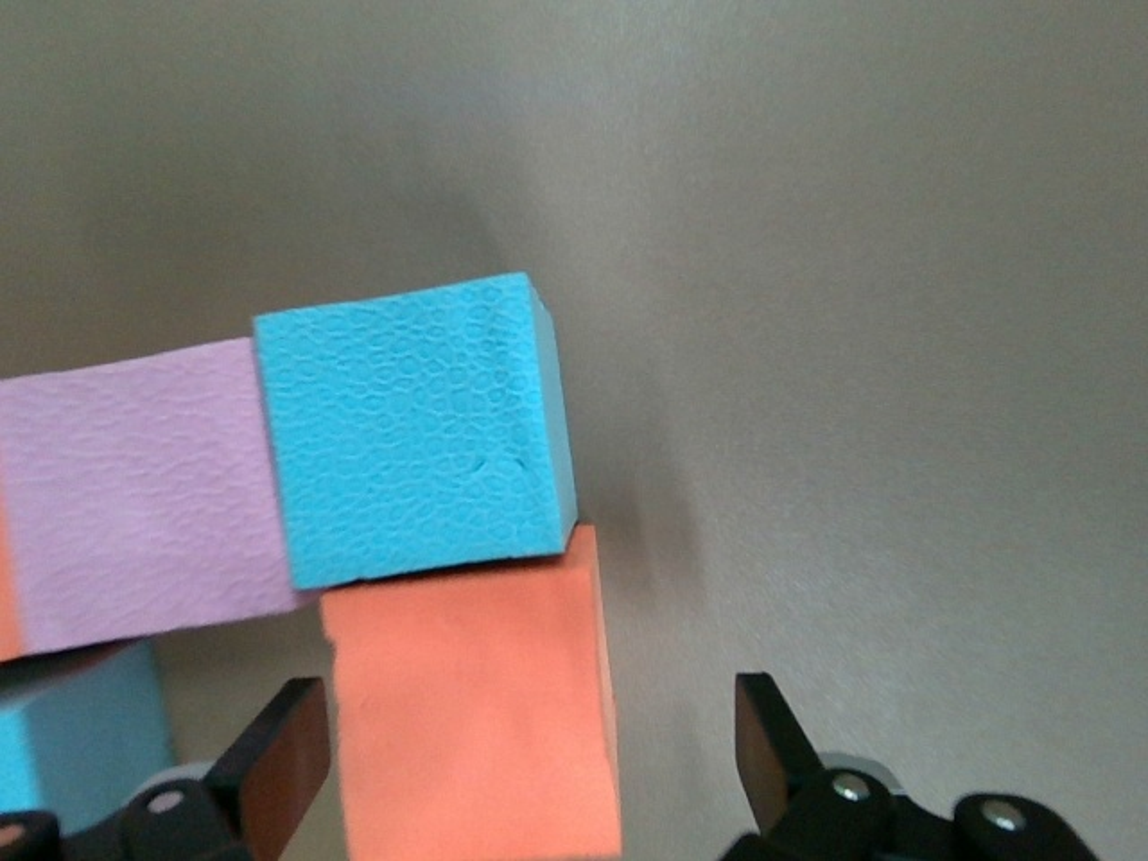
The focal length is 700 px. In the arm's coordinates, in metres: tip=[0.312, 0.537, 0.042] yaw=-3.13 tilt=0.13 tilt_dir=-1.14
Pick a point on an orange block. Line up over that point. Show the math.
Orange block: pixel (476, 700)
Going straight down, the gripper lands at: (532, 685)
Offset right in the image ≈ -0.009 m
Offset up in the image ≈ 0.004 m
Image right, in the arm's axes = (cos(yaw), sin(yaw)) = (cos(-3.13), sin(-3.13)) = (-1.000, -0.012)
Image up, in the arm's axes = (-sin(yaw), cos(yaw)) = (0.012, -1.000)
Move = offset right × image right + offset up × image up = -0.009 × (-1.000, -0.012) + 0.004 × (0.012, -1.000) = (0.009, -0.004) m
New position = tip + move = (0.312, 0.537) + (0.009, -0.004) = (0.321, 0.533) m
Length of the move = √(0.009² + (-0.004)²) = 0.010 m
Already lined up (within 0.02 m)? 0.010 < 0.02, so yes
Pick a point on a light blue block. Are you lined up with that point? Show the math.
Light blue block: pixel (417, 413)
Going straight down, the gripper lands at: (532, 685)
Offset right in the image ≈ -0.020 m
Offset up in the image ≈ 0.064 m
Image right, in the arm's axes = (cos(yaw), sin(yaw)) = (cos(-3.13), sin(-3.13)) = (-1.000, -0.012)
Image up, in the arm's axes = (-sin(yaw), cos(yaw)) = (0.012, -1.000)
Move = offset right × image right + offset up × image up = -0.020 × (-1.000, -0.012) + 0.064 × (0.012, -1.000) = (0.021, -0.064) m
New position = tip + move = (0.312, 0.537) + (0.021, -0.064) = (0.333, 0.473) m
Length of the move = √(0.021² + (-0.064)²) = 0.067 m
Lined up (within 0.02 m)? 0.067 ≥ 0.02, so no
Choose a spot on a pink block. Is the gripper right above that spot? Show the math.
Pink block: pixel (146, 530)
Going straight down, the gripper lands at: (532, 685)
Offset right in the image ≈ -0.079 m
Offset up in the image ≈ 0.041 m
Image right, in the arm's axes = (cos(yaw), sin(yaw)) = (cos(-3.13), sin(-3.13)) = (-1.000, -0.012)
Image up, in the arm's axes = (-sin(yaw), cos(yaw)) = (0.012, -1.000)
Move = offset right × image right + offset up × image up = -0.079 × (-1.000, -0.012) + 0.041 × (0.012, -1.000) = (0.079, -0.040) m
New position = tip + move = (0.312, 0.537) + (0.079, -0.040) = (0.391, 0.497) m
Length of the move = √(0.079² + (-0.040)²) = 0.089 m
Lined up (within 0.02 m)? 0.089 ≥ 0.02, so no
